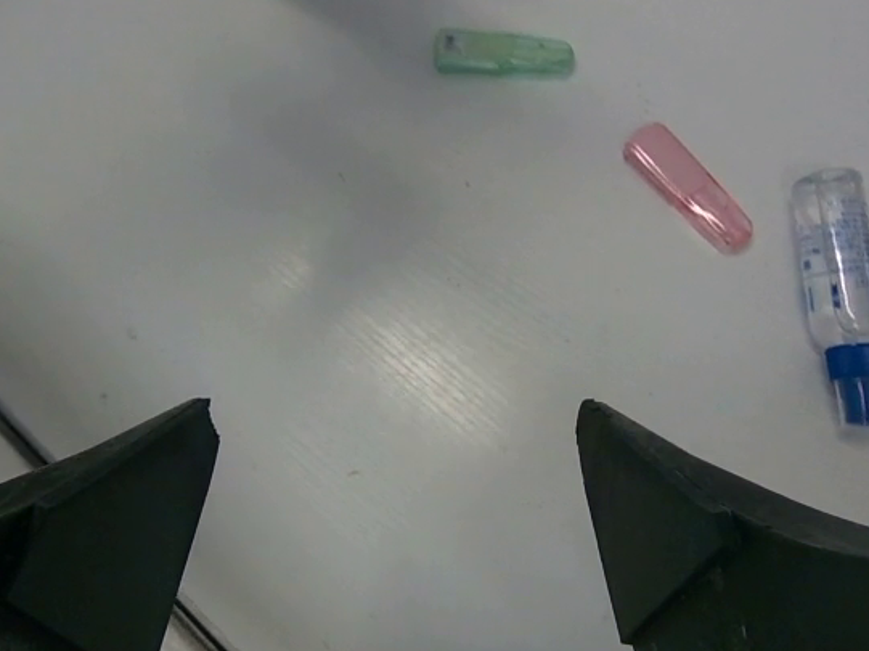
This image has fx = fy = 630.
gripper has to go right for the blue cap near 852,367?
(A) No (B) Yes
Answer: B
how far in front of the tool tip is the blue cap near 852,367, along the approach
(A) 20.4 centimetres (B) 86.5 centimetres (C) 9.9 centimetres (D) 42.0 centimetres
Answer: C
